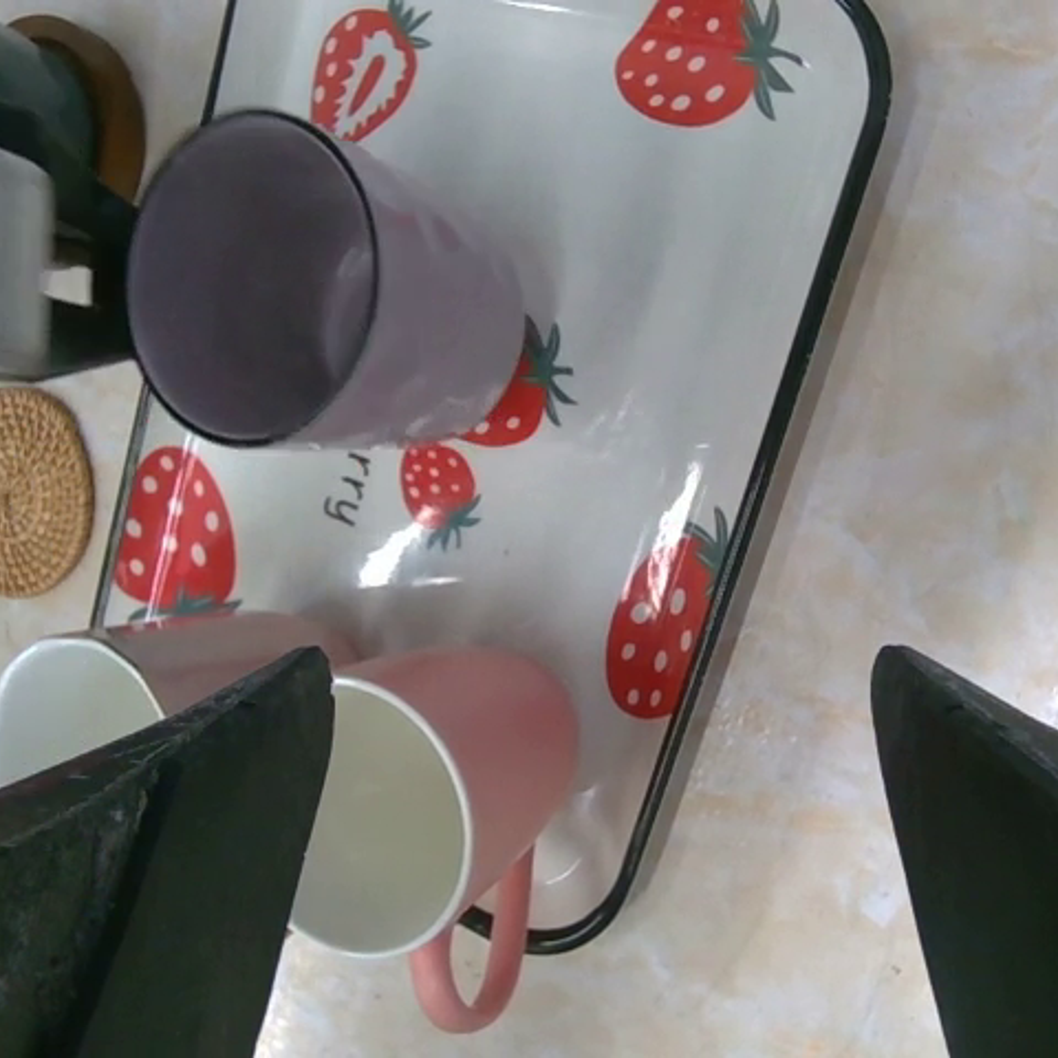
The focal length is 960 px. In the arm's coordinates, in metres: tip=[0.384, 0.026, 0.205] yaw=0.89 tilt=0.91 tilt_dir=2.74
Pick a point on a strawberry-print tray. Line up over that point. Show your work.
Strawberry-print tray: pixel (649, 133)
Where the gripper would land: (793, 593)
Offset right in the picture: about -0.051 m
Offset up in the picture: about 0.161 m
Picture right, in the arm's axes = (cos(yaw), sin(yaw)) = (cos(0.89), sin(0.89)) = (0.629, 0.777)
Picture up, in the arm's axes = (-sin(yaw), cos(yaw)) = (-0.777, 0.629)
Move = offset right * picture right + offset up * picture up = -0.051 * (0.629, 0.777) + 0.161 * (-0.777, 0.629) = (-0.157, 0.062) m
Target = tip + move = (0.384, 0.026) + (-0.157, 0.062) = (0.227, 0.088) m
Distance to move = sqrt((-0.157)^2 + 0.062^2) = 0.169 m
Lined up before the move (within 0.02 m)? 0.169 >= 0.02, so no
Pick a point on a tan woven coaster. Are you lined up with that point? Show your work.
Tan woven coaster: pixel (12, 468)
Where the gripper would land: (793, 593)
Offset right in the picture: about -0.367 m
Offset up in the picture: about 0.049 m
Picture right, in the arm's axes = (cos(yaw), sin(yaw)) = (cos(0.89), sin(0.89)) = (0.629, 0.777)
Picture up, in the arm's axes = (-sin(yaw), cos(yaw)) = (-0.777, 0.629)
Move = offset right * picture right + offset up * picture up = -0.367 * (0.629, 0.777) + 0.049 * (-0.777, 0.629) = (-0.269, -0.254) m
Target = tip + move = (0.384, 0.026) + (-0.269, -0.254) = (0.115, -0.228) m
Distance to move = sqrt((-0.269)^2 + (-0.254)^2) = 0.370 m
Lined up (within 0.02 m)? 0.370 >= 0.02, so no
